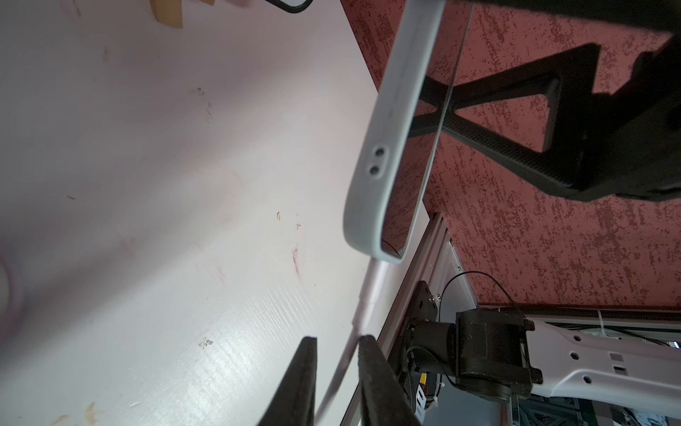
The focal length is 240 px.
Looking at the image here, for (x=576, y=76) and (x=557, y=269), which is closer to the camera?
(x=576, y=76)

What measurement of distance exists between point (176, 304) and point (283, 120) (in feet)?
0.643

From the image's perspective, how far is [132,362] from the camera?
14.4 centimetres

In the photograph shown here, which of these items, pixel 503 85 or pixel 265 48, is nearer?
pixel 503 85

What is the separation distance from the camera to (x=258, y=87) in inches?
9.96

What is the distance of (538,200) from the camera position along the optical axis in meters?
0.468

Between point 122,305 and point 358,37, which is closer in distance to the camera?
point 122,305

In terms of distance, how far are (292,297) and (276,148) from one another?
14.4 centimetres

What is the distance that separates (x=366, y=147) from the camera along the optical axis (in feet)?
0.206

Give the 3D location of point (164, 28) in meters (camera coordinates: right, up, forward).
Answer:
(-0.143, 0.141, 0.196)

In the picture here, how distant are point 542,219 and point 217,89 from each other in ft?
1.952

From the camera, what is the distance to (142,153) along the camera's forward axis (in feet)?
0.552

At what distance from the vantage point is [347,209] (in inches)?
2.52

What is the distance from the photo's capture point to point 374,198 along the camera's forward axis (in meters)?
0.061

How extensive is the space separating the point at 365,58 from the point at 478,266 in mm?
530

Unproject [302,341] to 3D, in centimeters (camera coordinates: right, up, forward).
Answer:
(-1.3, -4.6, 8.9)

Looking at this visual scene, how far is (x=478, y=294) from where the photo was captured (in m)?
0.634

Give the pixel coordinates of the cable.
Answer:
(345,360)
